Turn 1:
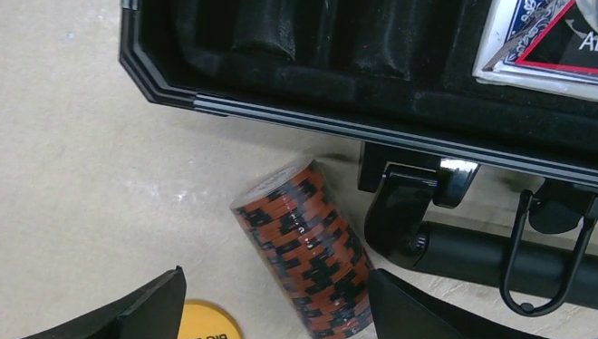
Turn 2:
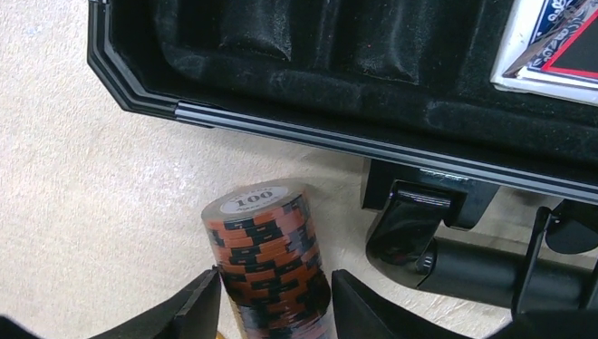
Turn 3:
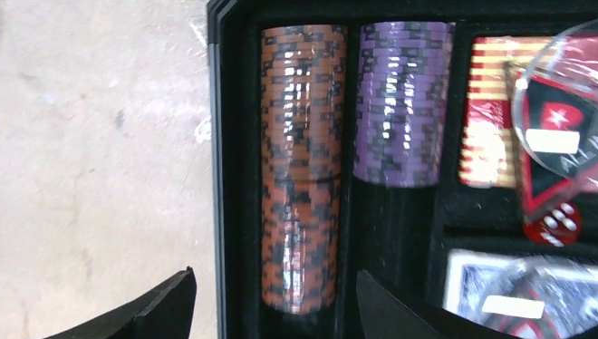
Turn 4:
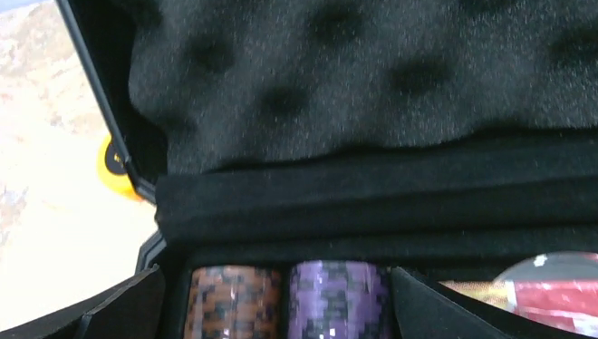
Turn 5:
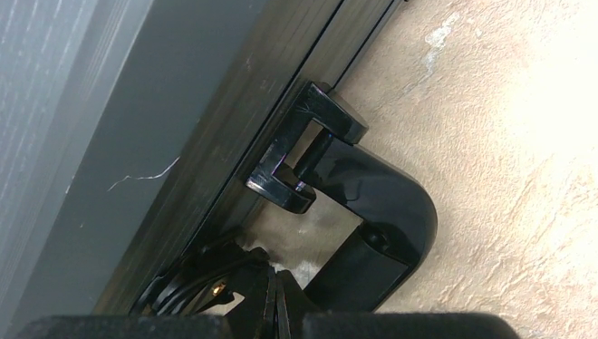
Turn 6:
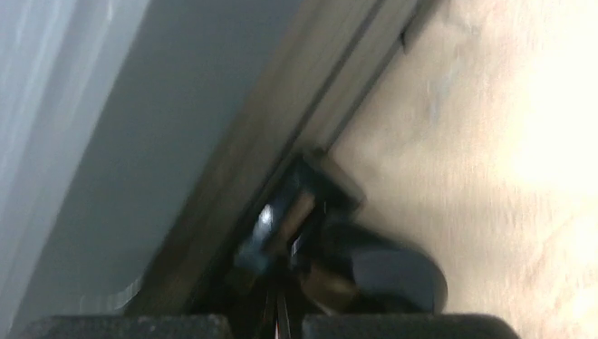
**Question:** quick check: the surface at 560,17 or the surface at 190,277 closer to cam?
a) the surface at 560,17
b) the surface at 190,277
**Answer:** b)

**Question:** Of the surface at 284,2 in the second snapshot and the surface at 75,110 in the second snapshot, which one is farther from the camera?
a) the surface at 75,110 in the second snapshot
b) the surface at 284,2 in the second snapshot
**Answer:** a)

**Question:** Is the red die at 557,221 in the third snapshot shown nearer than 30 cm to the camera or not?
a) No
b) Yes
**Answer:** b)

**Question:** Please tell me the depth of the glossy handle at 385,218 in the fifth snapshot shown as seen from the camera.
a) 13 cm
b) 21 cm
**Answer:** a)

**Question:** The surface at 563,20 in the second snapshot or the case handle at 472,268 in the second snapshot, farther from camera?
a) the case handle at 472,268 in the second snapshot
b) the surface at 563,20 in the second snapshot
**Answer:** a)

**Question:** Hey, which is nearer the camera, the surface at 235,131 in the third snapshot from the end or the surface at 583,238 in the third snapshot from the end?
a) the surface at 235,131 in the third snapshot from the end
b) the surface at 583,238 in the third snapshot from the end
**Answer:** b)

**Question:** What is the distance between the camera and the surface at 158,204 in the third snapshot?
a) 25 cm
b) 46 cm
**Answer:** a)

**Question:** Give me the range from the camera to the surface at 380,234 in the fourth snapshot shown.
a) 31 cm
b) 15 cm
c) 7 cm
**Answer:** b)

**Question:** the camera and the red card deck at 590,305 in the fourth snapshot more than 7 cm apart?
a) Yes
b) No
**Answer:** a)

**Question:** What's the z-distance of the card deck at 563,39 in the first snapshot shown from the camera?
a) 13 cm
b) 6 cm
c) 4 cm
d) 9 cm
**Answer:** a)

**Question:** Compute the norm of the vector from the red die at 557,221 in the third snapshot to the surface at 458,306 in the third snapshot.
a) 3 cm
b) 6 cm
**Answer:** b)

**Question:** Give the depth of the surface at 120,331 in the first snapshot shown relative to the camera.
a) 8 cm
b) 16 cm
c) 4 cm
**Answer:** a)

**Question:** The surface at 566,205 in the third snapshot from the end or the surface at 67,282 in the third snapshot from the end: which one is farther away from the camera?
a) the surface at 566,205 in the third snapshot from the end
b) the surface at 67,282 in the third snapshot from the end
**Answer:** b)

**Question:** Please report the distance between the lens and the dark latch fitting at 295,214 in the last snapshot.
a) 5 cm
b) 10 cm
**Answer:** b)

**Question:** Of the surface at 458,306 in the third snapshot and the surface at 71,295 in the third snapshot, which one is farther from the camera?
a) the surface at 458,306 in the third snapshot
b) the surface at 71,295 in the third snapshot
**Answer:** b)

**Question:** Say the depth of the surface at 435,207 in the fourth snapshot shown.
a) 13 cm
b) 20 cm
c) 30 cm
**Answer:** a)

